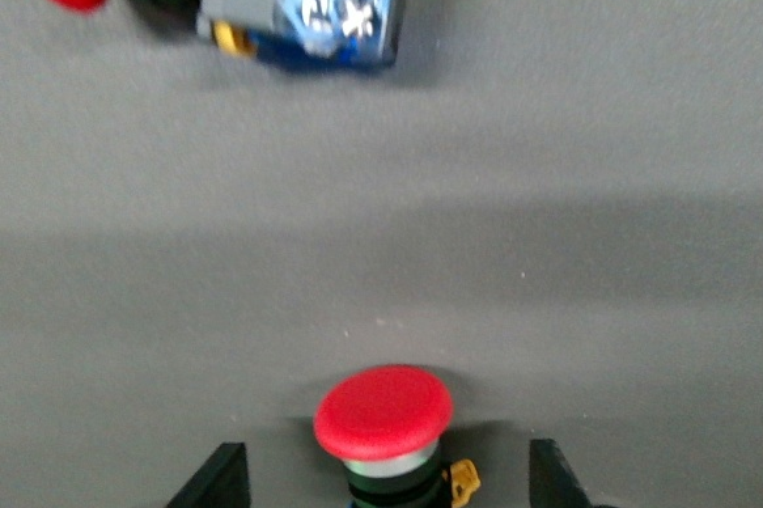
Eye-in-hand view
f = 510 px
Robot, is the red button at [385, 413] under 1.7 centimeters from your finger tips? no
